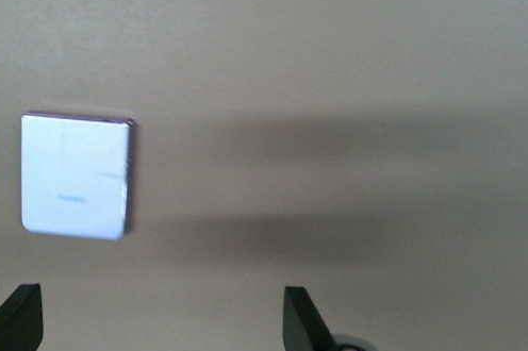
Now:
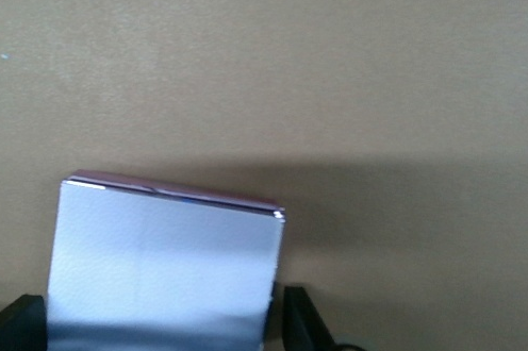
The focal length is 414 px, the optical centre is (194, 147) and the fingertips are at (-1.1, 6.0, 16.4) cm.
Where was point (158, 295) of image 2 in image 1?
[73, 167]
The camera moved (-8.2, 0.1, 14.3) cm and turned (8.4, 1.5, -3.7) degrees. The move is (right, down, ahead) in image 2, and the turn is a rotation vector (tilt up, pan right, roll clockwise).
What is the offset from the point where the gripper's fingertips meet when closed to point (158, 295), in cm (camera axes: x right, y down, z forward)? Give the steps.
In image 1: (73, 167)
Lens distortion: small
Without the rotation = (73, 167) rotated by (-8.4, -1.5, 3.7) degrees = (56, 221)
Shift in x = 56 - 158 = -102 px
Pixels from centre = 56 - 194 = -138 px
Depth = (focal length * move right - pixels from centre * move ahead) / shift = (414 * (-8.2) - (-138) * 14.3) / (-102) = (-3394.8 - (-1973.4)) / (-102) = -1421.4 / (-102) = 13.9 cm
Right of the camera = (x - centre x) * depth / focal length = (158 - 194) * 13.9 / 414 = -1.2 cm
Down from the camera = (y - centre y) * depth / focal length = (295 - 147) * 13.9 / 414 = 5.0 cm
Offset = (right, down, depth) - fingertips = (-1.2, 5.0, 13.9) - (-1.1, 6.0, 16.4) = (-0.1, -1.0, -2.5) cm
Between the fingers? maybe
